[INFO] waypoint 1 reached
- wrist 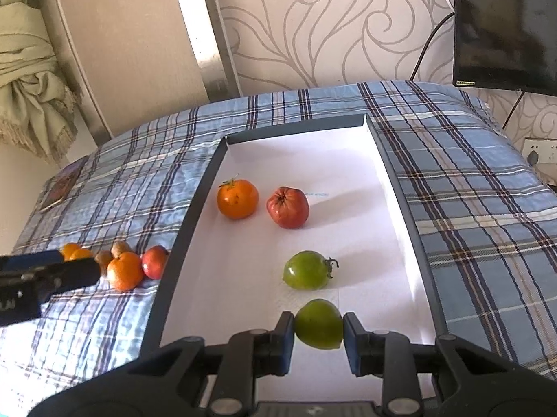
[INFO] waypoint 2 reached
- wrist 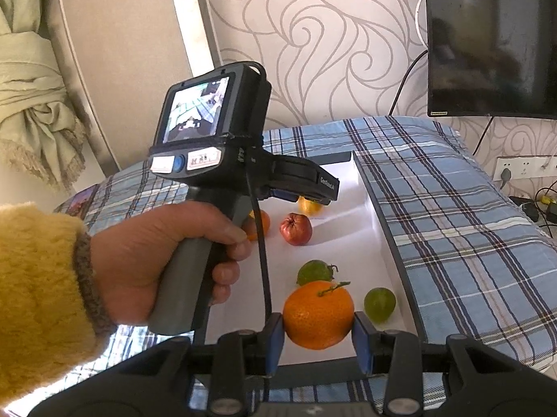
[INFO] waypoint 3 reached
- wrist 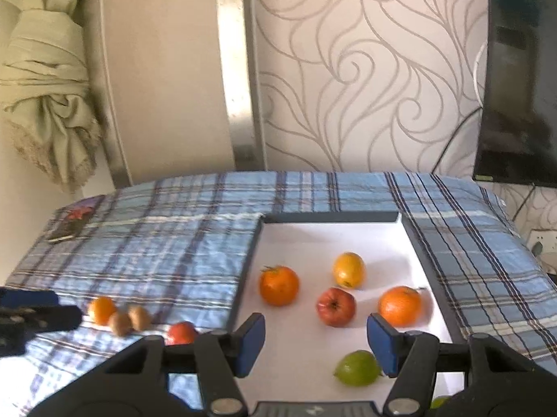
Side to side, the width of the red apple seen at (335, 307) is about 0.033 metres.
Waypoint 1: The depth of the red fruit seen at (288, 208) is 0.234 metres.
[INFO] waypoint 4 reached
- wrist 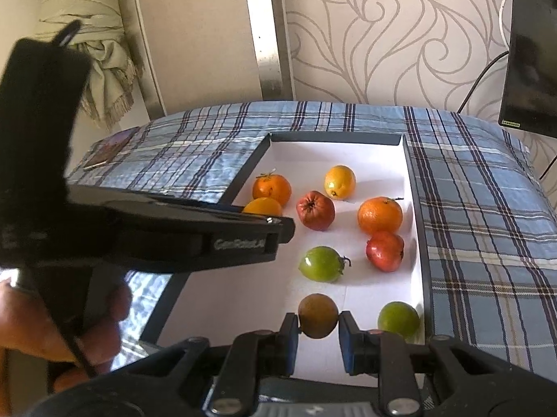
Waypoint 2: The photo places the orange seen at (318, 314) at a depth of 0.126 metres.
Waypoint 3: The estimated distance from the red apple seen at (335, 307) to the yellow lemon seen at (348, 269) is 0.057 metres.
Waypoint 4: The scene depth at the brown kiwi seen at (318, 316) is 0.133 metres.
